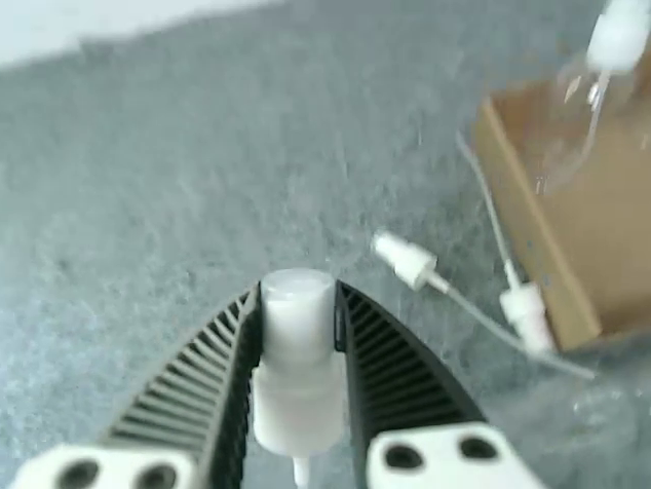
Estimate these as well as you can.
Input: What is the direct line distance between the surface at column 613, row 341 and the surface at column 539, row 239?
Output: 73 mm
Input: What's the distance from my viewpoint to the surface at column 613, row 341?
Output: 273 mm
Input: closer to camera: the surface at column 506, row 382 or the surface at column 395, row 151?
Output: the surface at column 506, row 382
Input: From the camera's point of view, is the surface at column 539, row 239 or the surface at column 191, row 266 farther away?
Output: the surface at column 191, row 266
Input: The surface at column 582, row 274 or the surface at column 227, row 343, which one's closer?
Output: the surface at column 227, row 343
